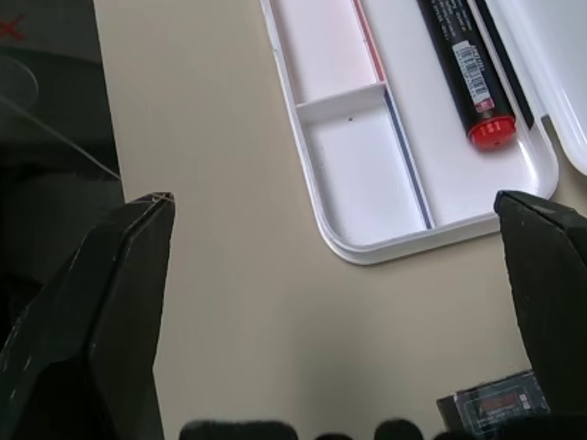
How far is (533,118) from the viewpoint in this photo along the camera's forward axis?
8.07 inches

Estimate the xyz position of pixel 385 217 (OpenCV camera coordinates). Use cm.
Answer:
(3.4, -0.1, 21.1)

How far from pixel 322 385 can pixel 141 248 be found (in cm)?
11.6

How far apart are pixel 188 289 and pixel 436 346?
0.092 metres

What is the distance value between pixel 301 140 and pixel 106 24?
4.34 inches

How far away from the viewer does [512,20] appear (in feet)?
0.708

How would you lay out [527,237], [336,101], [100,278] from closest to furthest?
[100,278] → [527,237] → [336,101]

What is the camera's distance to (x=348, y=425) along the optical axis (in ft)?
0.643

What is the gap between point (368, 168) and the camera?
0.216m

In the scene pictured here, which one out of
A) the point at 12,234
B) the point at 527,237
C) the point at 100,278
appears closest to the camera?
the point at 100,278

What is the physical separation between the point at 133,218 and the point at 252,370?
0.367 ft

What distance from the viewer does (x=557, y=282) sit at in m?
0.099

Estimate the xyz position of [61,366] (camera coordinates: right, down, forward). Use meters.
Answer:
(-0.031, 0.019, 0.076)

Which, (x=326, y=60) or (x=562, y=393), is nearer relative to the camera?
(x=562, y=393)

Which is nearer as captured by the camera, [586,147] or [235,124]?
[586,147]

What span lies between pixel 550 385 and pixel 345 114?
14.4cm

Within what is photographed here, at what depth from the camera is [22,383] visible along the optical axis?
73 mm

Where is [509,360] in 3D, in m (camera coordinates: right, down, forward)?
(0.074, 0.048, 0.196)

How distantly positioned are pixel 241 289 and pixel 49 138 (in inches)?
11.12

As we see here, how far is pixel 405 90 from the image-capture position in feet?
0.732

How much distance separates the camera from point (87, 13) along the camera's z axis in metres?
1.239

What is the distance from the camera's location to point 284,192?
220 millimetres

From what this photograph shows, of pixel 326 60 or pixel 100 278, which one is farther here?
pixel 326 60
